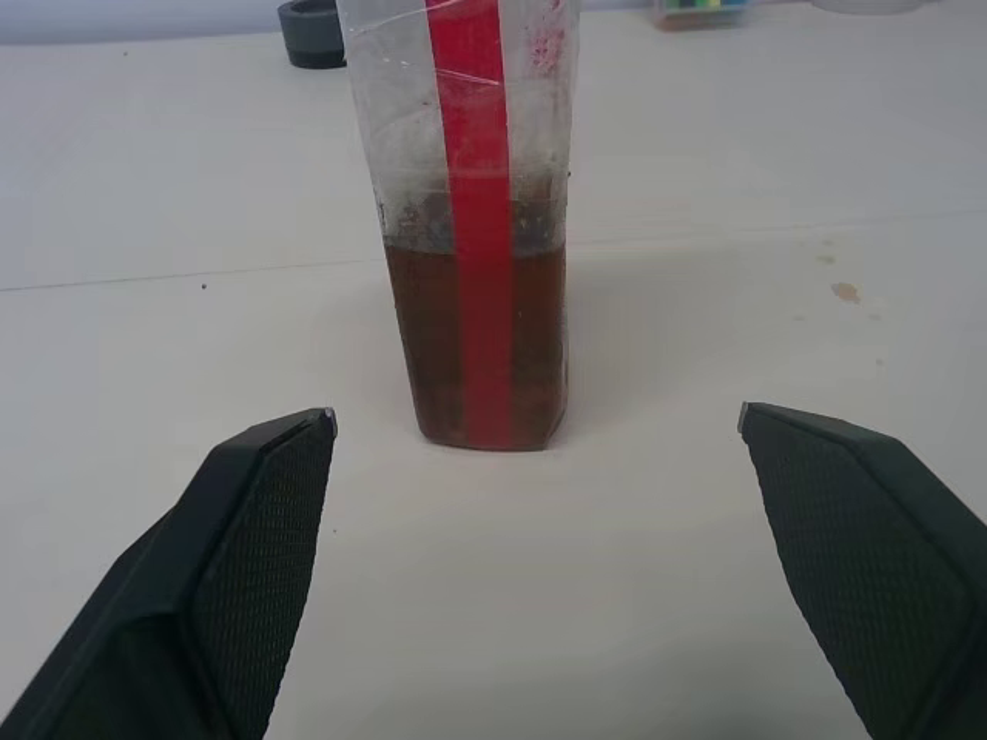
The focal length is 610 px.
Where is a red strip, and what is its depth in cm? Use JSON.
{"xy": [464, 26], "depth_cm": 11.4}
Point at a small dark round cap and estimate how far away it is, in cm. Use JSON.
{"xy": [310, 22], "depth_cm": 44.9}
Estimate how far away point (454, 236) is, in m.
0.140
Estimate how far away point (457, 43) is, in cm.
11.6
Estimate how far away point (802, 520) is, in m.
0.085
